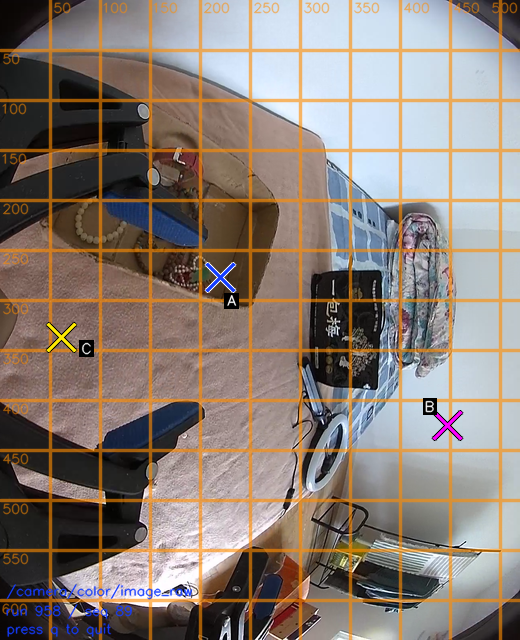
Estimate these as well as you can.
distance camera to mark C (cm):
18.7
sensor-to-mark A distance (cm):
33.0
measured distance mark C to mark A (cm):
21.9
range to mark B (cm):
124.3
